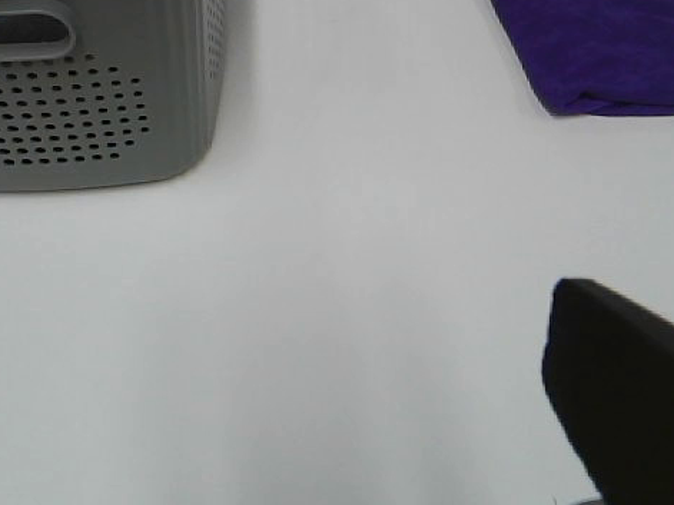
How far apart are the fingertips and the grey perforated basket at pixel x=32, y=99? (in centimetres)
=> ~28.9 cm
